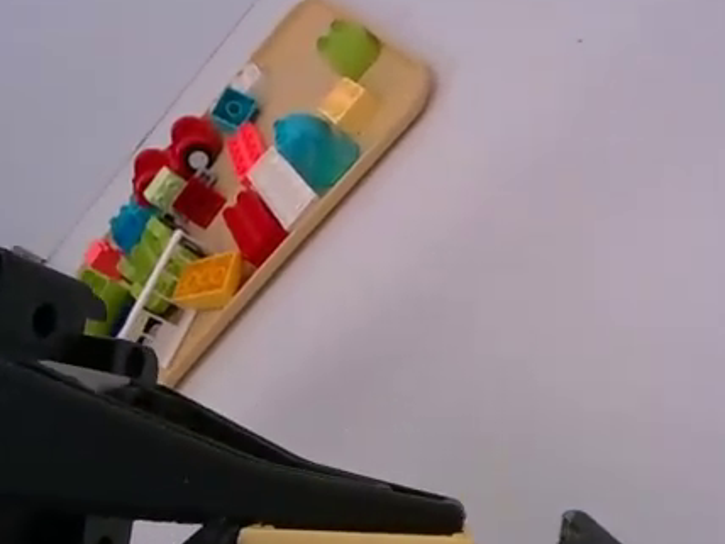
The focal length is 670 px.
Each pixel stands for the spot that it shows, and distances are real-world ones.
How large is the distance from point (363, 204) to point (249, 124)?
191 millimetres

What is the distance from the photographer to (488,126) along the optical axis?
1.310 ft

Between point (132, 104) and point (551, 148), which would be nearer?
point (551, 148)

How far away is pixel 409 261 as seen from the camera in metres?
0.389

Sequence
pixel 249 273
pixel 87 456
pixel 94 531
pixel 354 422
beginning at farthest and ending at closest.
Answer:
1. pixel 249 273
2. pixel 354 422
3. pixel 94 531
4. pixel 87 456

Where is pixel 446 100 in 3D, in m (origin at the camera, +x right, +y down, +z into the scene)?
(0.055, -0.111, 0.438)

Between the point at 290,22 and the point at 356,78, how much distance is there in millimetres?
172

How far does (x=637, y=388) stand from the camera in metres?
0.262

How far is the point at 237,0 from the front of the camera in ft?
2.465

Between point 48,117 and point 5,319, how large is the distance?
0.689 meters

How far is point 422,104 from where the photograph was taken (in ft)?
1.468

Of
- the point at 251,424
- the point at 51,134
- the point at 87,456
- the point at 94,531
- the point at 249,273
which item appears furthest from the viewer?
the point at 51,134

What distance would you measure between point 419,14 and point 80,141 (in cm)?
43.9

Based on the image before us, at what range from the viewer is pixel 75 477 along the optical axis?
0.091 metres

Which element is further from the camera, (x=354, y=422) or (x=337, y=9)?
(x=337, y=9)

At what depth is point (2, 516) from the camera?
112 mm

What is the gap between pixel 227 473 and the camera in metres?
0.097

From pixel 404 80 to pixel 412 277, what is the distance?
16.9cm

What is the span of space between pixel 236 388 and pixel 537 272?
22.0cm

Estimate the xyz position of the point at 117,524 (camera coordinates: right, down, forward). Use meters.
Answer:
(-0.053, 0.054, 0.142)

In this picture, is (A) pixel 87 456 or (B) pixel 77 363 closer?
(A) pixel 87 456

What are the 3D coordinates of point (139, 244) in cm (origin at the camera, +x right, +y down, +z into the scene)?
(-18.4, -2.2, 56.3)

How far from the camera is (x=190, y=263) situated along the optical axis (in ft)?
1.686
